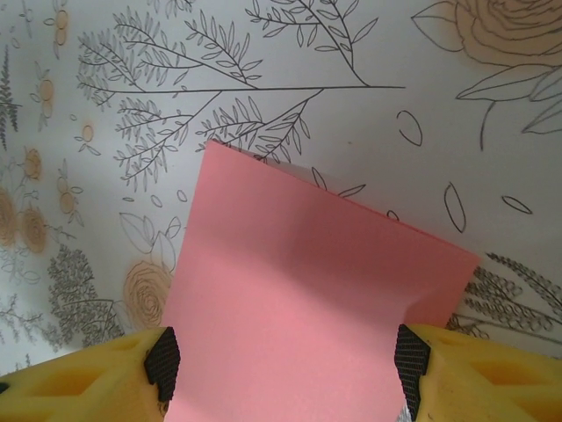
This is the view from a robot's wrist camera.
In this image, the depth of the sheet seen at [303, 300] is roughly 11.5 centimetres.
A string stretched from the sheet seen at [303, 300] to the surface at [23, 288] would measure 20.4 centimetres.
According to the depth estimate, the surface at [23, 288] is 21.8 centimetres from the camera.
